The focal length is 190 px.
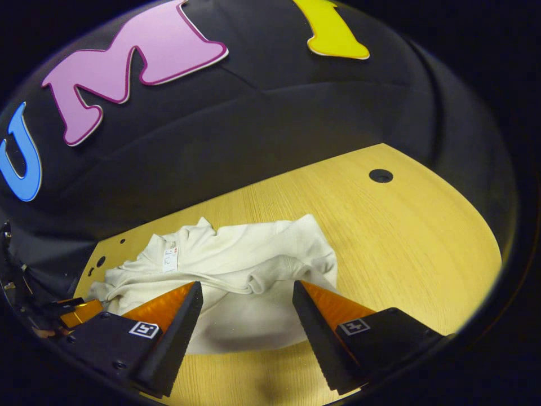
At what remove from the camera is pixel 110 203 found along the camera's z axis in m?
0.34

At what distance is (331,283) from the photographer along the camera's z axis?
7.57 inches

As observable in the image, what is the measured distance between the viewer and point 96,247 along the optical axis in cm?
43.2

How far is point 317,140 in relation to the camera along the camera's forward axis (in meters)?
0.39

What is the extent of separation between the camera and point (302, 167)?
0.44 metres

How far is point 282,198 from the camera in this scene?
0.38 m

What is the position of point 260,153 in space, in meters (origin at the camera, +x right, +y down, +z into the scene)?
(-0.018, -0.121, 0.374)

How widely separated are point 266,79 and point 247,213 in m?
0.30

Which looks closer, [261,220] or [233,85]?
[233,85]

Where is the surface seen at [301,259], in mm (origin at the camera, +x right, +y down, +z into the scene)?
(45, 87, 237)

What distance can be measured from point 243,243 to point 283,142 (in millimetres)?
245

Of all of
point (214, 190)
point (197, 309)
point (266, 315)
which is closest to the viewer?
point (197, 309)

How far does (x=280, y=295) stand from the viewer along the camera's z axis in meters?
0.19

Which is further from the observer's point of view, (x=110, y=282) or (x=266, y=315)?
(x=110, y=282)

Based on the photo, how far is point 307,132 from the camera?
363mm

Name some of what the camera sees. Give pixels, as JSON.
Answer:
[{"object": "garment", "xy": [238, 270]}]

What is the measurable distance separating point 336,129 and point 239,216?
1.045 feet

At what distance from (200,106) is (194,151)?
105mm
